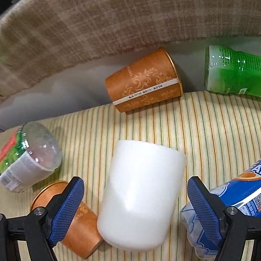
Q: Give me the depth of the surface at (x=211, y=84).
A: It's about 17.3 cm away.
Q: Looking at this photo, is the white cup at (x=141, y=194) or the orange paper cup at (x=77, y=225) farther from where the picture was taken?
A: I'd go with the orange paper cup.
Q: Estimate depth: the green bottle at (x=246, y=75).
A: Close to 14.2 cm.
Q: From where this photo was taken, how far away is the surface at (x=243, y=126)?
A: That's 16.7 cm.
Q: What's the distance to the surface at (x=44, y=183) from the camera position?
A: About 22.8 cm.
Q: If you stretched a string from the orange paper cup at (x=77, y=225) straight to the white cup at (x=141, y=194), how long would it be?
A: About 8.3 cm, straight-line.
